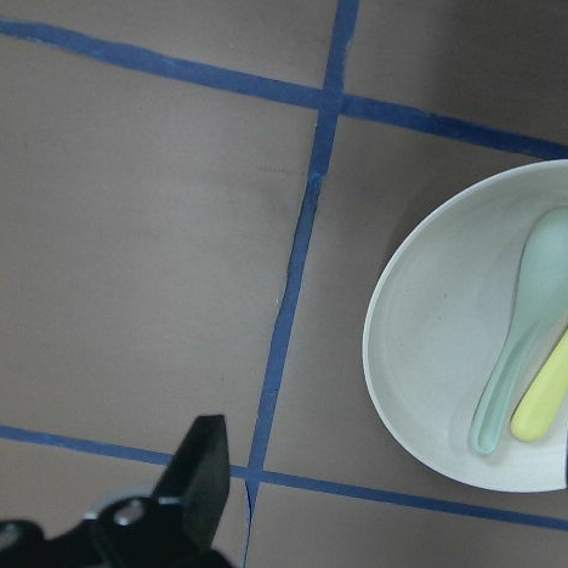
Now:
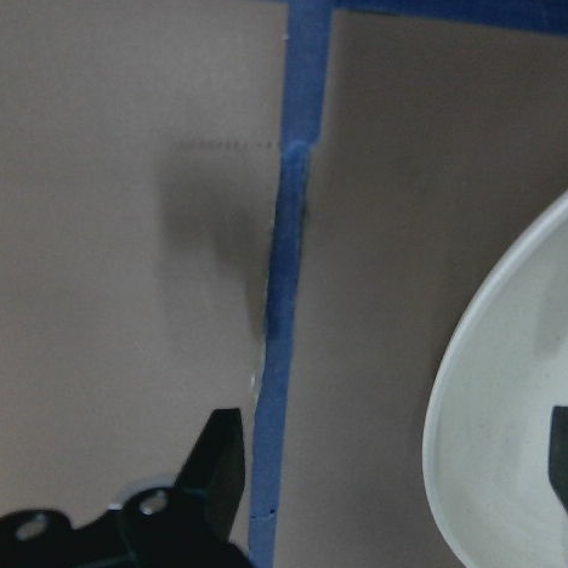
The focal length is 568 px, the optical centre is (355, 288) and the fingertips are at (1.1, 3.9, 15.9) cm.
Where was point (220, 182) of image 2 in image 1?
[276, 189]
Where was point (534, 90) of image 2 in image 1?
[431, 160]
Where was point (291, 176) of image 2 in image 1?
[311, 190]
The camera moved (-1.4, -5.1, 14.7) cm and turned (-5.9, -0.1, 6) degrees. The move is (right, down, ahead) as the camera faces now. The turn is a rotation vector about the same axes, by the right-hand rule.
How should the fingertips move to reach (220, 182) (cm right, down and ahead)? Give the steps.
Same point in image 1: (276, 189)
Lens distortion: small
With the camera's turn undone = (276, 189) rotated by (5.9, 0.1, -6) degrees = (262, 137)
Shift in y = 137 − 182 = -45 px
Pixels from centre = 137 − 288 = -151 px
Depth = (focal length × move down − pixels from centre × move ahead) / shift = (568 × (-5.1) − (-151) × 14.7) / (-45) = (-2896.8 − (-2219.7)) / (-45) = -677.1 / (-45) = 15.0 cm
Right of the camera = (x − centre x) × depth / focal length = (220 − 355) × 15.0 / 568 = -3.6 cm
Down from the camera = (y − centre y) × depth / focal length = (182 − 288) × 15.0 / 568 = -2.8 cm
Offset = (right, down, depth) − fingertips = (-3.6, -2.8, 15.0) − (1.1, 3.9, 15.9) = (-4.7, -6.7, -0.9) cm
Is that point where the fingertips would close? no
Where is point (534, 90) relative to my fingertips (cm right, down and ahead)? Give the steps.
Same point in image 1: (431, 160)
Lens distortion: small
With the camera's turn undone = (431, 160) rotated by (5.9, 0.1, -6) degrees = (417, 89)
Shift in x = 417 − 534 = -117 px
Pixels from centre = 417 − 355 = 62 px
Depth = (focal length × move right − pixels from centre × move ahead) / shift = (568 × (-1.4) − 62 × 14.7) / (-117) = (-795.2 − 911.4) / (-117) = -1706.6 / (-117) = 14.6 cm
Right of the camera = (x − centre x) × depth / focal length = (534 − 355) × 14.6 / 568 = 4.6 cm
Down from the camera = (y − centre y) × depth / focal length = (90 − 288) × 14.6 / 568 = -5.1 cm
Offset = (right, down, depth) − fingertips = (4.6, -5.1, 14.6) − (1.1, 3.9, 15.9) = (3.5, -9.0, -1.3) cm
Is that point where the fingertips would close? no
